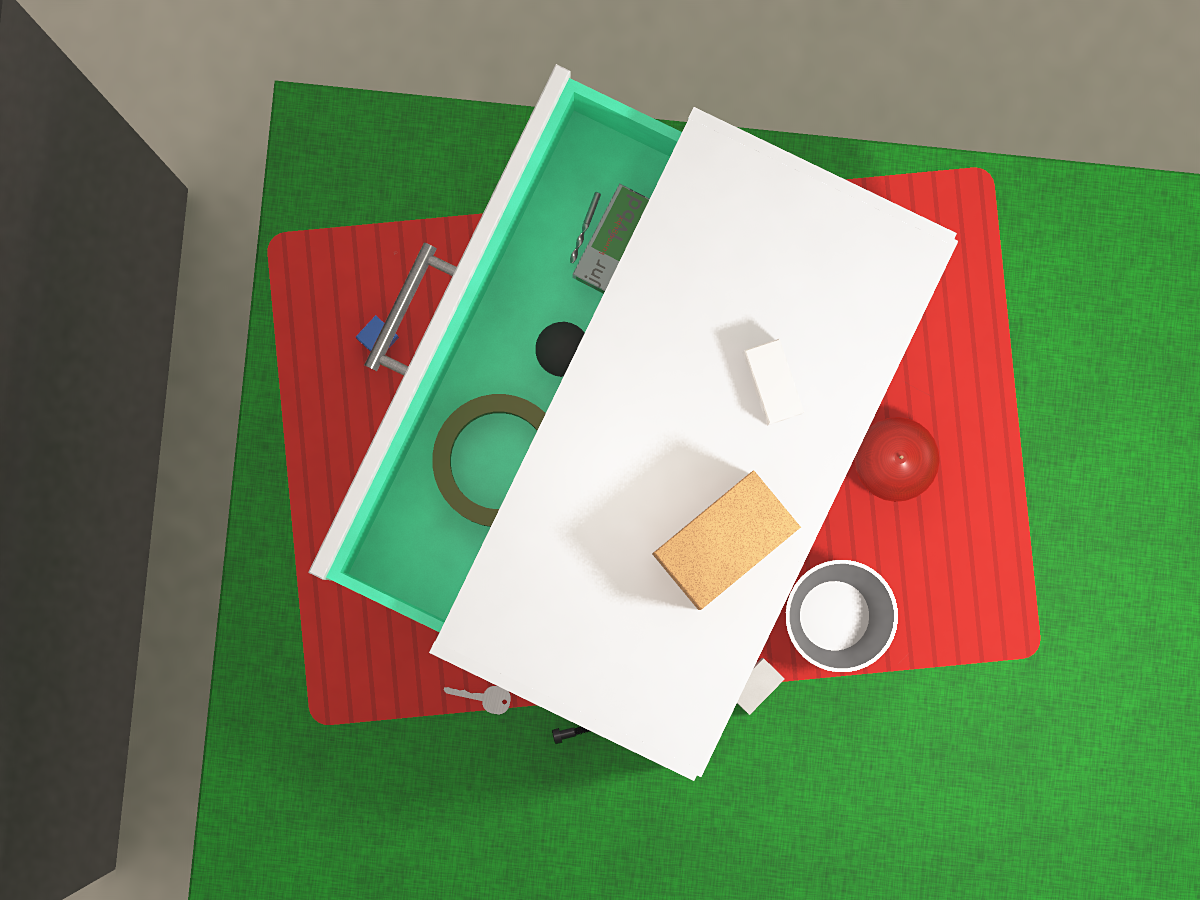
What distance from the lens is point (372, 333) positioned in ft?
8.98

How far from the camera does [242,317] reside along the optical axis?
371.0cm

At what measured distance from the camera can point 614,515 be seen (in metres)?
2.48

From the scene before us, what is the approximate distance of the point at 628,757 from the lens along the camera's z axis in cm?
274.8

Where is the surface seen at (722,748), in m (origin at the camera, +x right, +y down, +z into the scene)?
(0.101, 0.246, 2.749)

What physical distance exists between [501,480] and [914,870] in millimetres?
483

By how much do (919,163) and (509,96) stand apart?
1030mm

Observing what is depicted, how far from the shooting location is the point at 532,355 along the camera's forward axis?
2.62 meters

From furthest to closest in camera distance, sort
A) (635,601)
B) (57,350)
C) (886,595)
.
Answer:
(57,350), (886,595), (635,601)

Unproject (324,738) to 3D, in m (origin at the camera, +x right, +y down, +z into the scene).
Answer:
(-0.226, 0.237, 2.747)

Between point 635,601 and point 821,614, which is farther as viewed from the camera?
point 821,614

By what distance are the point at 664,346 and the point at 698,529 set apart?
152mm

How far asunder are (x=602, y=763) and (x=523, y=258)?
43.2 centimetres

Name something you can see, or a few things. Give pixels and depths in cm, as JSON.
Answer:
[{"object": "block", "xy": [759, 686], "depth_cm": 272.6}, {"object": "cup", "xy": [841, 616], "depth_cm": 275.1}]

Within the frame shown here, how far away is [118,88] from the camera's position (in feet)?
12.21

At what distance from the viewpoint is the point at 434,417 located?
261.5 centimetres

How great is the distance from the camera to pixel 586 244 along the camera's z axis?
262.3 cm

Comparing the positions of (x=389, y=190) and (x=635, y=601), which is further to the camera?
(x=389, y=190)
